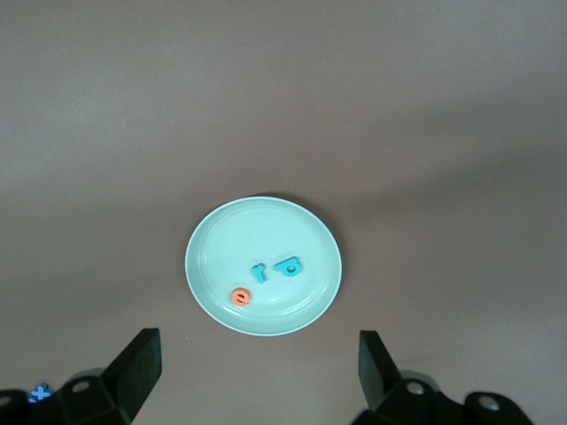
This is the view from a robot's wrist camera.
is the blue plate at column 262, row 247 on the gripper's right side
Reply YES or NO. NO
What's the z-distance of the blue plate at column 262, row 247 from the camera? No need to be exact. 18 inches
